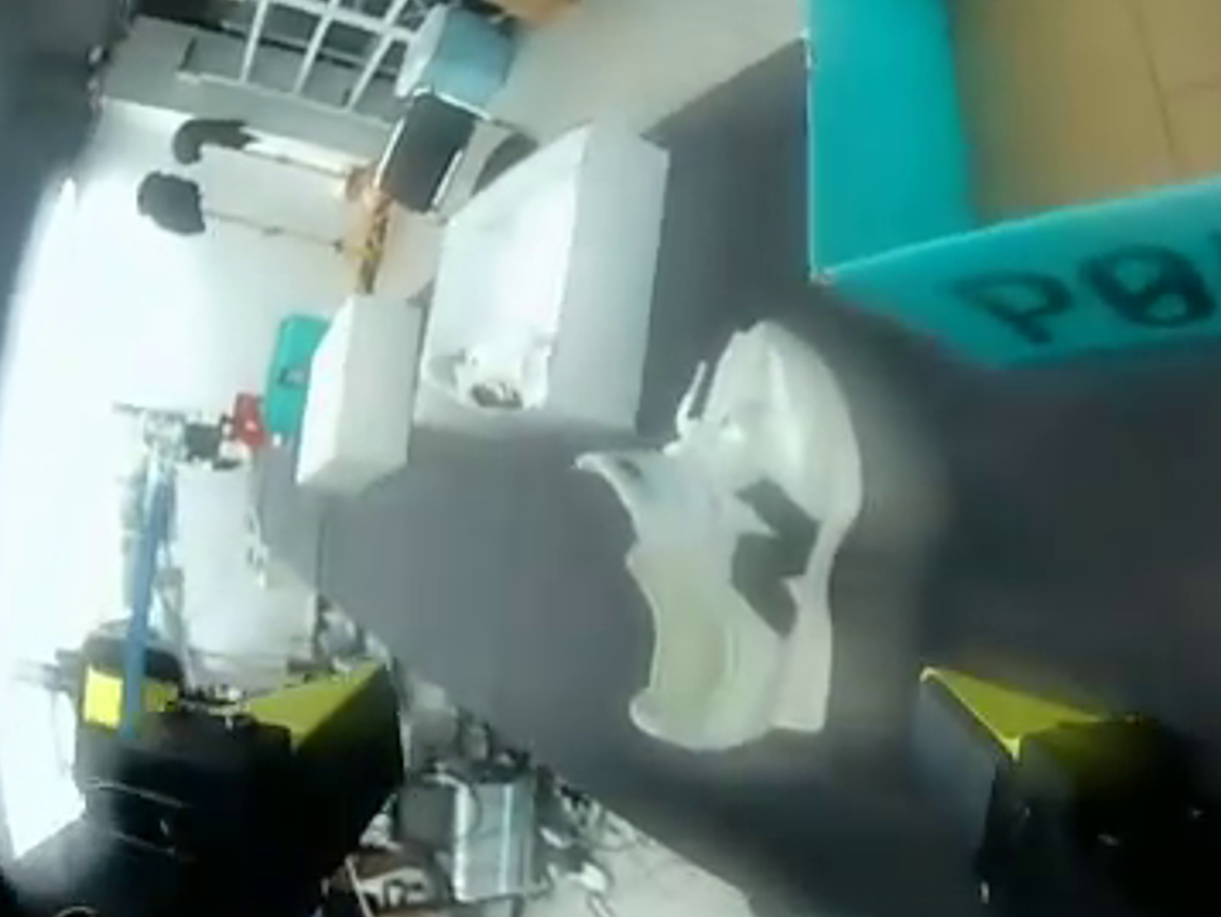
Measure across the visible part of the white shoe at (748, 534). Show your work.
Physical size ~ 15.5 cm
Opposite edges: (627, 561), (861, 511)
Size in pixels = sqrt((861 - 627)**2 + (561 - 511)**2) = 239 px
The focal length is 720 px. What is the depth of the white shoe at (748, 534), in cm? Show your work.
Distance = focal length * physical size / size in pixels = 720 * 15.5 / 239 = 46.7 cm
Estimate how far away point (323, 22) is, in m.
3.515
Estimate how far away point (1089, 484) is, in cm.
33.5
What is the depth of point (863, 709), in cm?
42.2
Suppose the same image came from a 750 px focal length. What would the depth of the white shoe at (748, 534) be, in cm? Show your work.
Distance = focal length * physical size / size in pixels = 750 * 15.5 / 239 = 48.6 cm
